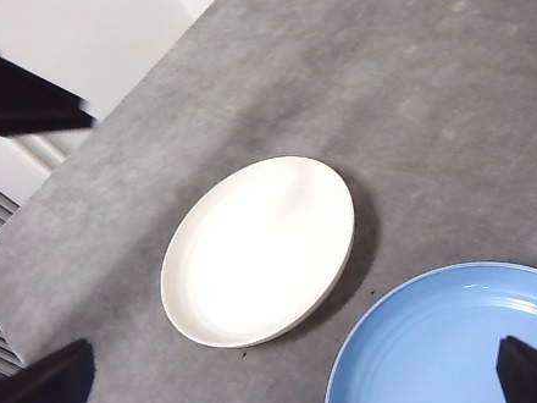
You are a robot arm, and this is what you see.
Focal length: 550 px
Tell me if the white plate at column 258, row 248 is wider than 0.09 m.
Yep.
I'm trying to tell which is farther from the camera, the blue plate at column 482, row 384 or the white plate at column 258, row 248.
The white plate.
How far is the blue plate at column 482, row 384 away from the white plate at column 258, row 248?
23.9 cm.
